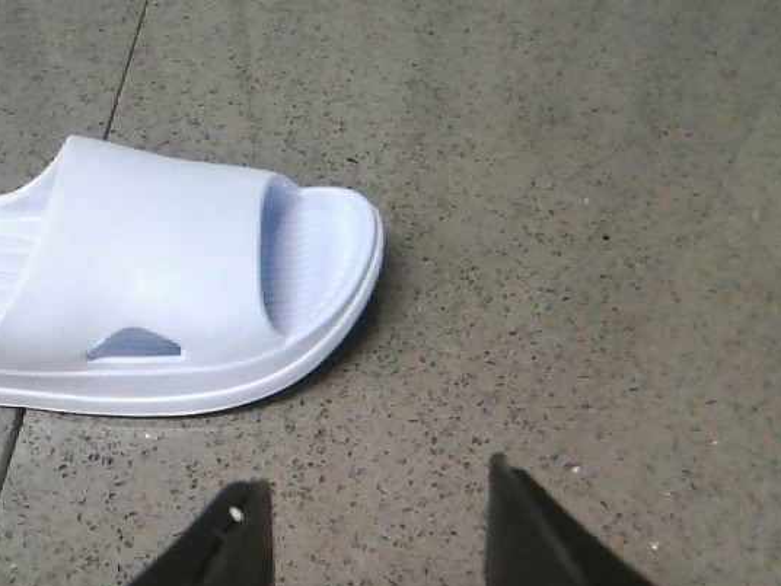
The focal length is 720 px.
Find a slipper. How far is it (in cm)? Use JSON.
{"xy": [139, 283], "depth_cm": 24.6}
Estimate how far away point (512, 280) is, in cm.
30.8
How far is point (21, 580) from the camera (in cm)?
22.9
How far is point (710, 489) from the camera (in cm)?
24.9
